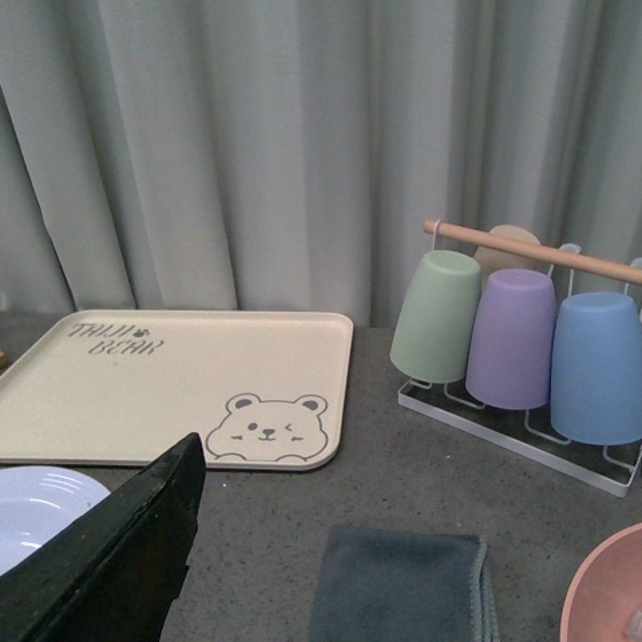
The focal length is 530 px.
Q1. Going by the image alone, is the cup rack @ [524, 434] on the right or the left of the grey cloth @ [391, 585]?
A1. Right.

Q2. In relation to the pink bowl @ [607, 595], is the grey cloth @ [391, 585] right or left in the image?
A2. Left.

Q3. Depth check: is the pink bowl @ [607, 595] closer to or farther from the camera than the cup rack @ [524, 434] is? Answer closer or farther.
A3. Closer.

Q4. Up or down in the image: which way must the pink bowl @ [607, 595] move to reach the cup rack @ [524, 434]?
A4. Up.

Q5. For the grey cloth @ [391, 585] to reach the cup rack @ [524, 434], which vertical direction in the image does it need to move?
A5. Up.

